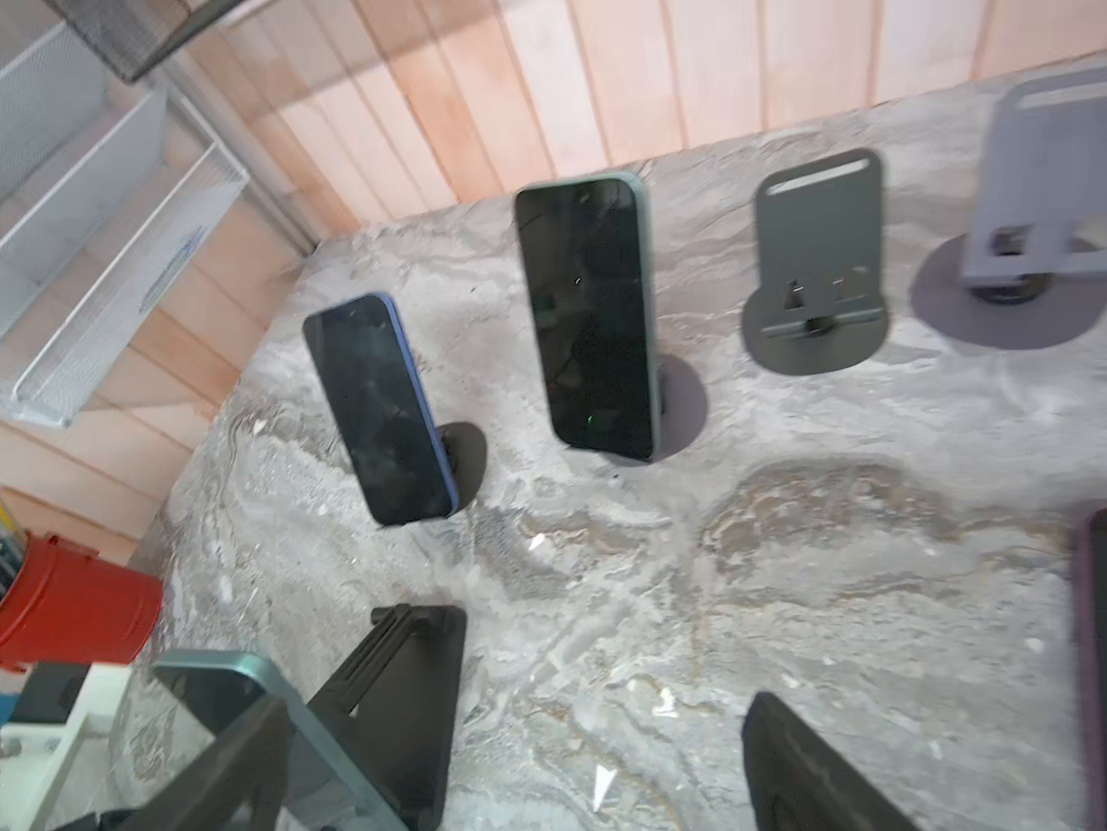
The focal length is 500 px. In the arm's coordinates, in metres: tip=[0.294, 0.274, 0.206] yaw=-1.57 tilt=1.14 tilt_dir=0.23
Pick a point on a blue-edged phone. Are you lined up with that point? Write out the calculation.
Blue-edged phone: pixel (358, 345)
Going straight down, the gripper lands at: (705, 788)
Offset right in the image ≈ -0.151 m
Offset up in the image ≈ 0.223 m
Image right, in the arm's axes = (cos(yaw), sin(yaw)) = (cos(-1.57), sin(-1.57)) = (0.001, -1.000)
Image up, in the arm's axes = (-sin(yaw), cos(yaw)) = (1.000, 0.001)
Move = offset right · image right + offset up · image up = -0.151 · (0.001, -1.000) + 0.223 · (1.000, 0.001) = (0.223, 0.151) m
Goal = tip + move = (0.294, 0.274) + (0.223, 0.151) = (0.517, 0.425) m
Distance to move = √(0.223² + 0.151²) = 0.269 m
Lined up (within 0.02 m)? 0.269 ≥ 0.02, so no
